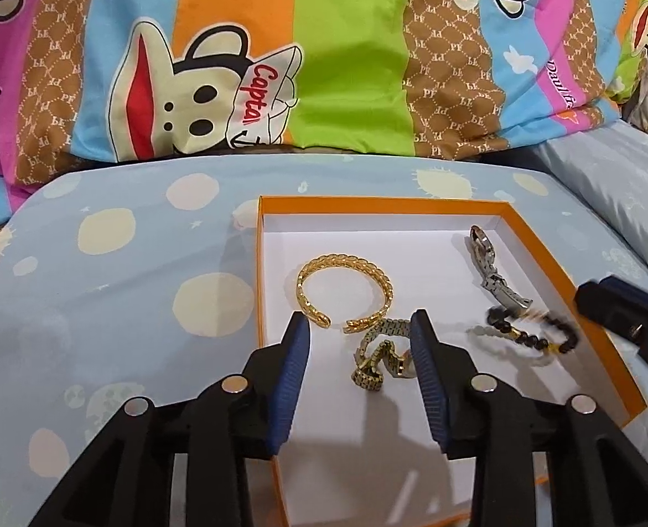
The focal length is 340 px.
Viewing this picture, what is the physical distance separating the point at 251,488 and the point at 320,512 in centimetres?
3.2

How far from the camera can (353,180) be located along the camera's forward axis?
1.006ft

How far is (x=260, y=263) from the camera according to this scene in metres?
0.184

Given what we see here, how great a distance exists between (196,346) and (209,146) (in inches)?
8.88

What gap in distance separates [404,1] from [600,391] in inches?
17.95

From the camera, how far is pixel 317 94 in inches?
13.84

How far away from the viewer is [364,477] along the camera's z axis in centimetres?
13.4

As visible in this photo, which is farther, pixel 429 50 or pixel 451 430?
pixel 429 50

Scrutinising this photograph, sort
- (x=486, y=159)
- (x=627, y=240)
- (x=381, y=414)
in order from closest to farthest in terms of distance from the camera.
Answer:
1. (x=381, y=414)
2. (x=627, y=240)
3. (x=486, y=159)

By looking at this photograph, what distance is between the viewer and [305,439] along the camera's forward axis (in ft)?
0.478

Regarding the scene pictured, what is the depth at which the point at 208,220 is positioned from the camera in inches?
9.62

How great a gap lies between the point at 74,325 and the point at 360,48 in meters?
0.378

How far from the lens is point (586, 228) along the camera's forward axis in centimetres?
30.1

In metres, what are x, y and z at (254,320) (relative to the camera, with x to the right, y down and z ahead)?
(-0.040, 0.033, 0.191)

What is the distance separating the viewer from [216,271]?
0.212 meters

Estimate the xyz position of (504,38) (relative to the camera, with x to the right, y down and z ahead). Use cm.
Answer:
(27.2, -34.2, 38.2)

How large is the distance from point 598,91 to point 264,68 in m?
0.634

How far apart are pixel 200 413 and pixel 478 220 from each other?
258mm

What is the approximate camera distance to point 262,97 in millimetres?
336

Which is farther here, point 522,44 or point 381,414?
point 522,44

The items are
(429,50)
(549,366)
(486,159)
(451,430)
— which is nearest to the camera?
(451,430)

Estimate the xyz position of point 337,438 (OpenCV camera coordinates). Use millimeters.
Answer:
(5, 84, 148)

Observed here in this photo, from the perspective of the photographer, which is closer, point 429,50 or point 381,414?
point 381,414
